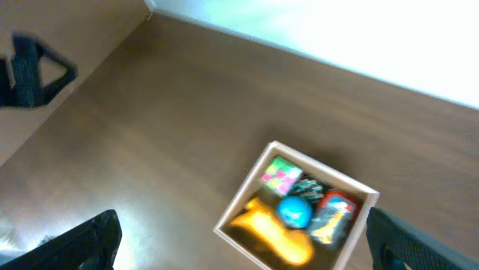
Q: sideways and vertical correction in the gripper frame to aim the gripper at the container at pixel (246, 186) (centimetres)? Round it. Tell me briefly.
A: You'd move 1 cm to the right and 19 cm down.
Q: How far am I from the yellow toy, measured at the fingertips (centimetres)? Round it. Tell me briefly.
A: The yellow toy lies roughly 35 cm from the fingertips.
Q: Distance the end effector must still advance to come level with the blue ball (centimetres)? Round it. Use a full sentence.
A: Only counting the approach direction, the blue ball is forward of the fingertip plane by 26 cm.
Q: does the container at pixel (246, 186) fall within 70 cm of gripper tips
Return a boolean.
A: True
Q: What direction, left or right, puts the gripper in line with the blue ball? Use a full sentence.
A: In the photo, the blue ball is found to the right of the gripper.
